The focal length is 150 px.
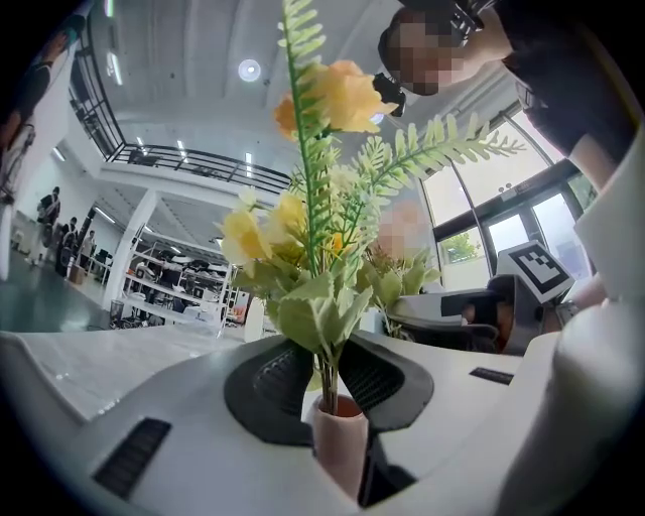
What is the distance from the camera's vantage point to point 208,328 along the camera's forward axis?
1.918m

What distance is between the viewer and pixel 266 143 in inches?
158.41

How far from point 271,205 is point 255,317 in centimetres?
222.6

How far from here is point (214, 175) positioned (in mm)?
2465

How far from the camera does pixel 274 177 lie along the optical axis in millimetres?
2946

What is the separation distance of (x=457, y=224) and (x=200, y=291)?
14.334ft

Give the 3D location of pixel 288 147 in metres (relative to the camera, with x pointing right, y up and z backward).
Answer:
(-1.021, 3.225, -3.877)

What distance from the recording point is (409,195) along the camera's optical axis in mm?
2936

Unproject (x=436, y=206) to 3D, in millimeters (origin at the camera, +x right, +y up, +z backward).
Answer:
(2453, 1092, -2751)

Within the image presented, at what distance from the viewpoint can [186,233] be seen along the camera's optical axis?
359.8 centimetres

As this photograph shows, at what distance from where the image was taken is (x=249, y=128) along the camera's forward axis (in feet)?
11.432

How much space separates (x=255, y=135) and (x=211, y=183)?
3054 millimetres

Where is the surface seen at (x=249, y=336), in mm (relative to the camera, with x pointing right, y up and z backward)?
(-308, -333, -556)

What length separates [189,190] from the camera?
1.957 meters

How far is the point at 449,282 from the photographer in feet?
7.216
